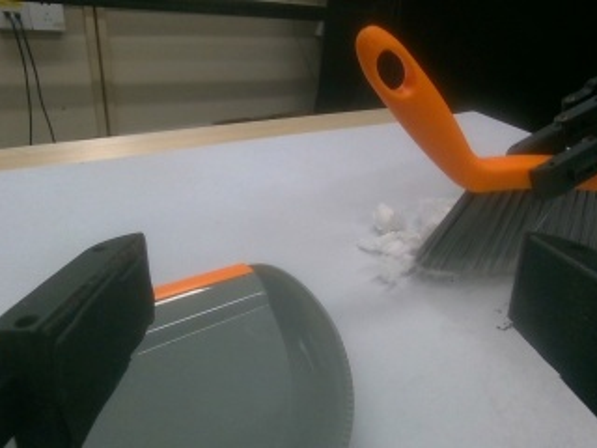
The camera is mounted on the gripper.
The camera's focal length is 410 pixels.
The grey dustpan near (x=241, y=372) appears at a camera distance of 19.2 cm.
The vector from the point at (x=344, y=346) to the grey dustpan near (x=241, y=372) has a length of 5.7 cm.
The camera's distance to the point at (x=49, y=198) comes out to 29.7 cm.
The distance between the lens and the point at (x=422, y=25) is 134.4 cm.
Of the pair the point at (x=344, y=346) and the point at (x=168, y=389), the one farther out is the point at (x=344, y=346).
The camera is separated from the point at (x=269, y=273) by 24.0 cm.
